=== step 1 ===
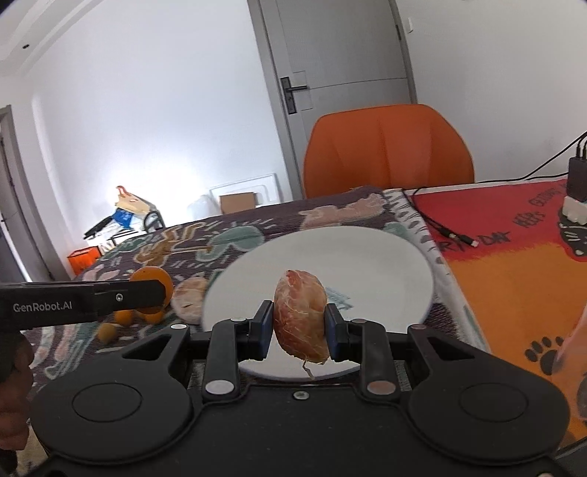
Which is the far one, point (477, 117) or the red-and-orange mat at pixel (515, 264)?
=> Point (477, 117).
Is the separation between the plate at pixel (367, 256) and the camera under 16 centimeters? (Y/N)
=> N.
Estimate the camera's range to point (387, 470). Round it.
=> 3 centimeters.
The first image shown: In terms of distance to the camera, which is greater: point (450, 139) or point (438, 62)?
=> Point (438, 62).
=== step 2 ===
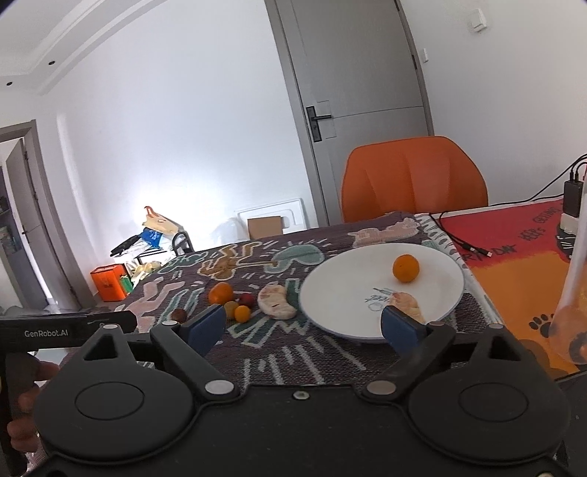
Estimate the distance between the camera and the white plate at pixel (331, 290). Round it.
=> 37 centimeters.
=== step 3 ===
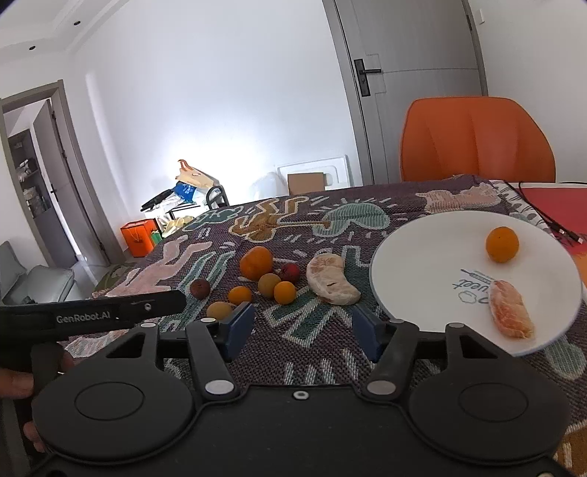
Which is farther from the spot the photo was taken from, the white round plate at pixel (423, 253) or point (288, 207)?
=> Point (288, 207).
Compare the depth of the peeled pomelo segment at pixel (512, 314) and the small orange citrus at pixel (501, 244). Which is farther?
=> The small orange citrus.
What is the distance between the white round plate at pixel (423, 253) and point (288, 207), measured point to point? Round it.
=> 30 centimeters.
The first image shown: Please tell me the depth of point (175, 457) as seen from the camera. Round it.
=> 3 centimeters.
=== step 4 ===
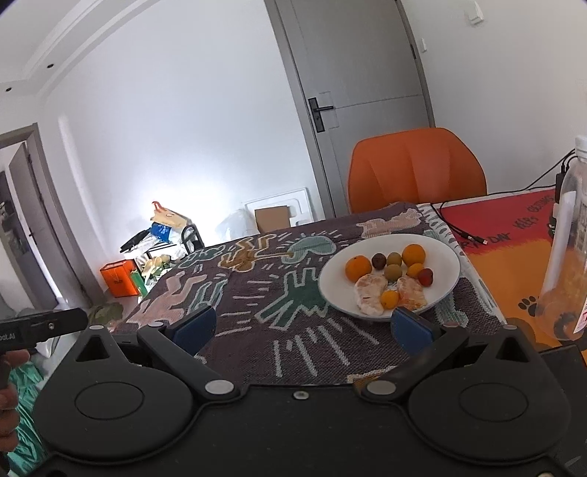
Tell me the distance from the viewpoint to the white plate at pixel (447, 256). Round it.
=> 36 centimeters.
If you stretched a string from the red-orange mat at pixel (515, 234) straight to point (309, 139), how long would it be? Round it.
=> 152 centimeters.
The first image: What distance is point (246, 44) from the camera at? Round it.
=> 136 centimeters.
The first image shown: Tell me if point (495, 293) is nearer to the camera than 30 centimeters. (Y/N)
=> Y.
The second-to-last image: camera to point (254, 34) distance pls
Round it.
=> 139 centimeters.
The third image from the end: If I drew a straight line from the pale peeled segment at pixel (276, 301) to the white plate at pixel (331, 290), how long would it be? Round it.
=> 8 centimeters.
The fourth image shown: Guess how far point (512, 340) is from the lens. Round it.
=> 6 centimeters.
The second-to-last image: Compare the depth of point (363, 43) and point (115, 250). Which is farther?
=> Point (115, 250).
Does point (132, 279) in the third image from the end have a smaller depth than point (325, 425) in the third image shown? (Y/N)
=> N.
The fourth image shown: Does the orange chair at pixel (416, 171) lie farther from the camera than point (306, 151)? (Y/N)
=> N.
